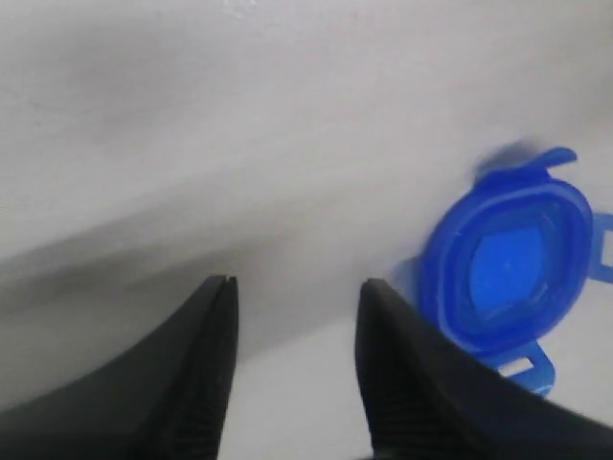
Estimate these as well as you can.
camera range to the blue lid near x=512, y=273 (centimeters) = 22
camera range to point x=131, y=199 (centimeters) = 15
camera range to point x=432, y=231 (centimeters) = 19
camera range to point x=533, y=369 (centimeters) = 23
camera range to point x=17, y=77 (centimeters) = 13
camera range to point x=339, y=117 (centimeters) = 17
